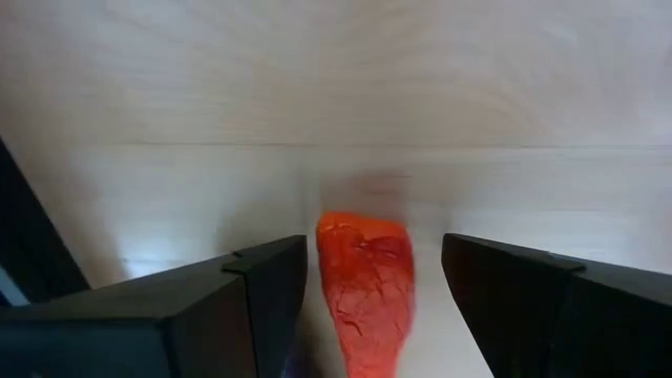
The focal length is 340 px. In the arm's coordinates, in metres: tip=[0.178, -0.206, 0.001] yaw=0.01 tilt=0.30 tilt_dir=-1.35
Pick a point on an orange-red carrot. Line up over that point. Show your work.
Orange-red carrot: pixel (364, 289)
Where the gripper would land: (370, 252)
Offset right in the image: about -0.003 m
Offset up in the image: about -0.005 m
Image right, in the arm's axes = (cos(yaw), sin(yaw)) = (cos(0.01), sin(0.01)) = (1.000, 0.010)
Image up, in the arm's axes = (-sin(yaw), cos(yaw)) = (-0.010, 1.000)
Move = offset right * image right + offset up * image up = -0.003 * (1.000, 0.010) + (-0.005) * (-0.010, 1.000) = (-0.003, -0.005) m
Goal = tip + move = (0.178, -0.206) + (-0.003, -0.005) = (0.175, -0.211) m
Length of the move = sqrt((-0.003)^2 + (-0.005)^2) = 0.006 m
Already lined up (within 0.02 m)? 0.006 < 0.02, so yes
